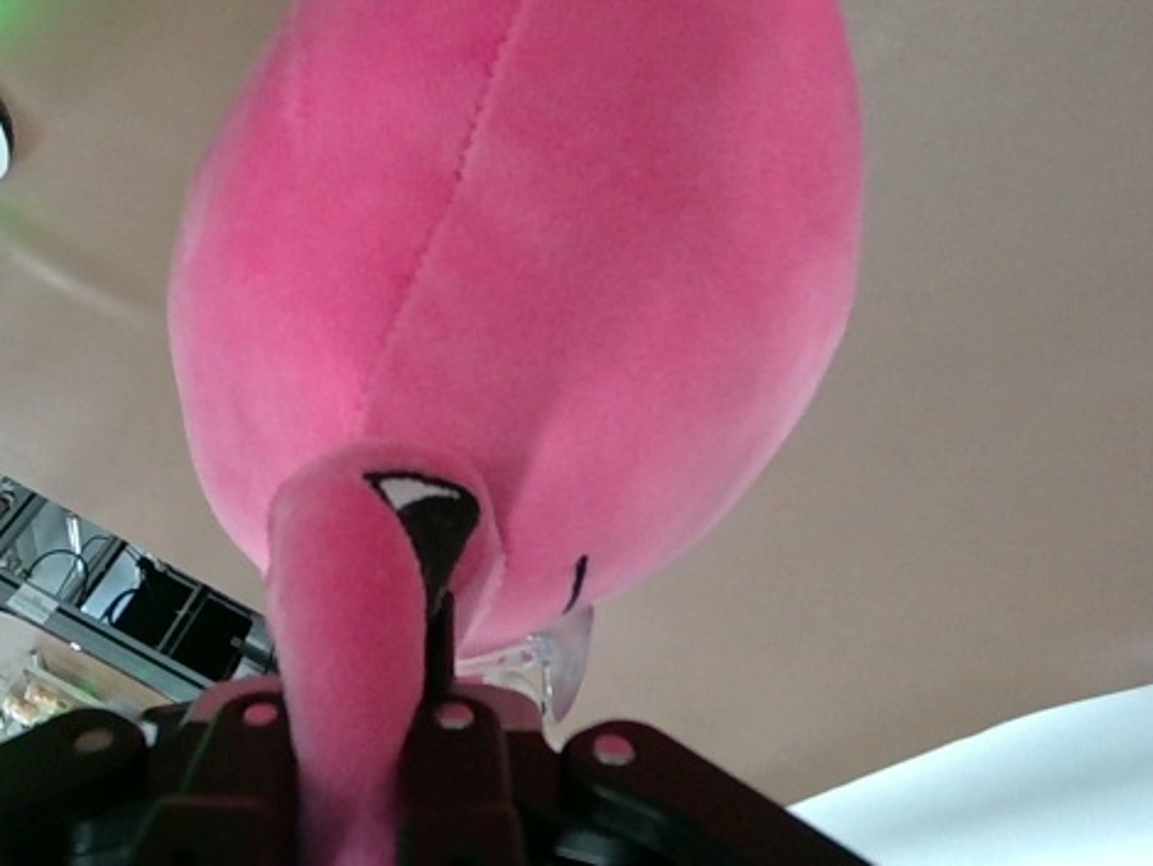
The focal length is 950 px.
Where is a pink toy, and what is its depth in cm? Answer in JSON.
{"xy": [513, 273], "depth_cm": 15.6}
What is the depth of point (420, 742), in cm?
11.5
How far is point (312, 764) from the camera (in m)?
0.11
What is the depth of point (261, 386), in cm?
15.8
